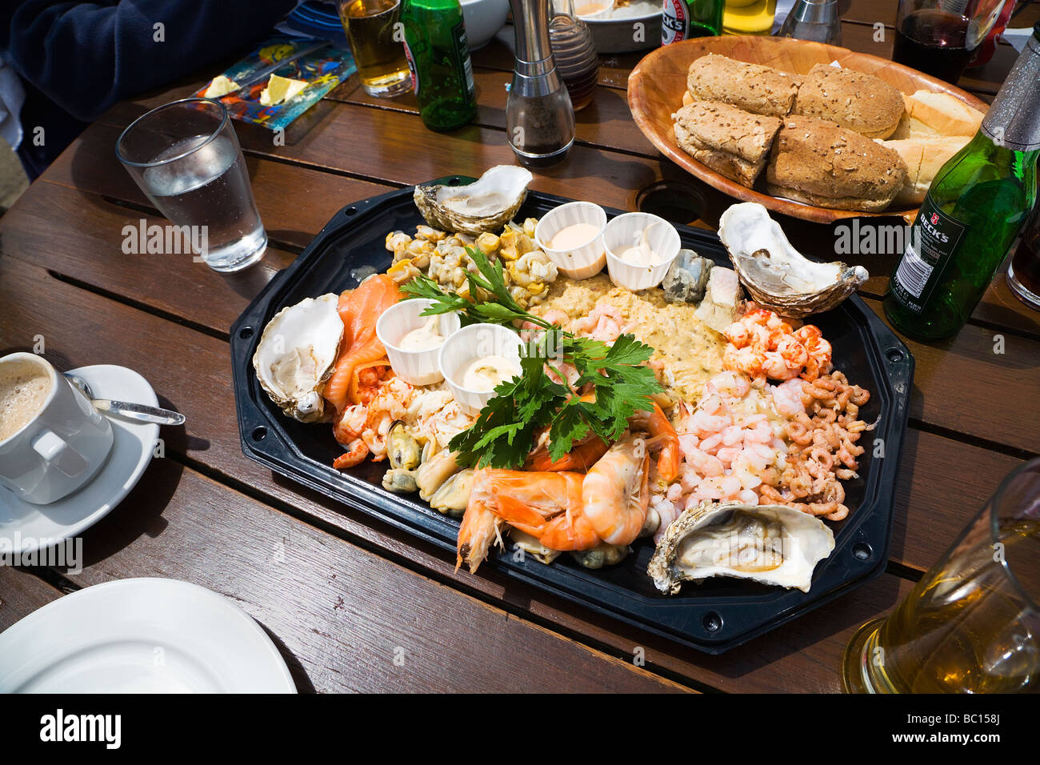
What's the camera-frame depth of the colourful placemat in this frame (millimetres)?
around 724 millimeters
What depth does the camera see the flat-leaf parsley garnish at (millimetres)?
around 395 millimeters
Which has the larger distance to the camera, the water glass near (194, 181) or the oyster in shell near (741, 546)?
the water glass
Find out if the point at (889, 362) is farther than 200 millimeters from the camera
yes
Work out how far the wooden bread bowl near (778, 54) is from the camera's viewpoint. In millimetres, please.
around 570 millimeters
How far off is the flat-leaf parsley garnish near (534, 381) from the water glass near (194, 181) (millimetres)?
around 302 millimeters
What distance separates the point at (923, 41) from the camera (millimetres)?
around 555 millimeters
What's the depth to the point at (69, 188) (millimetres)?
around 660 millimeters
